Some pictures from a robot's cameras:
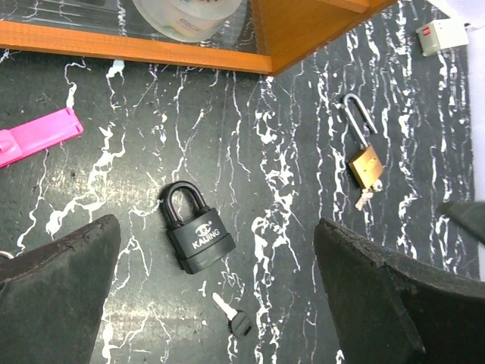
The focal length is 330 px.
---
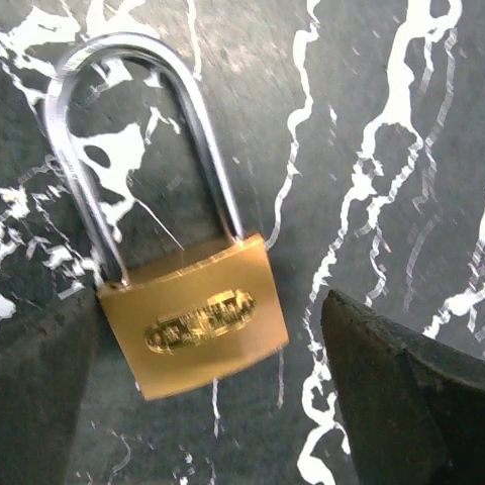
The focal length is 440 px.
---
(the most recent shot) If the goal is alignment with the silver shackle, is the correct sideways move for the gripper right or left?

left

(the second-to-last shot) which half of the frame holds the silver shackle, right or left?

right

